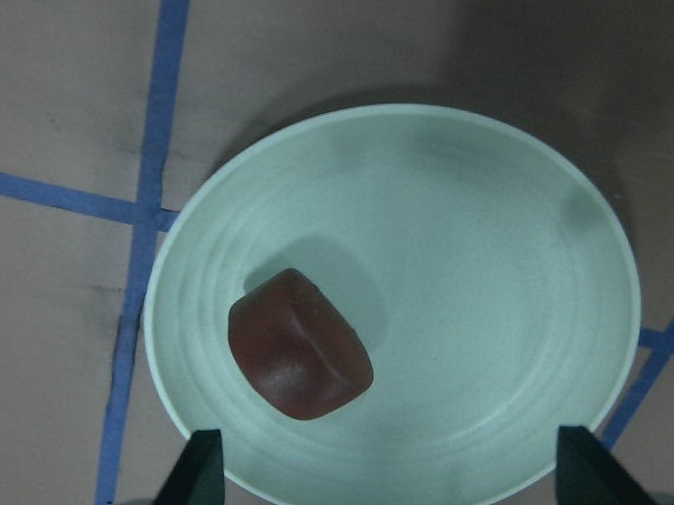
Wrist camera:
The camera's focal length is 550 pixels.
closer: the point at (61, 283) or the point at (401, 139) = the point at (401, 139)
spatial distance the point at (488, 78) to the point at (401, 139) = 1.6 in
the point at (30, 252) range from camera = 9.2 in
Distance (the point at (587, 489), the point at (246, 316)) = 5.0 in
the point at (35, 313) z distance from camera = 9.7 in
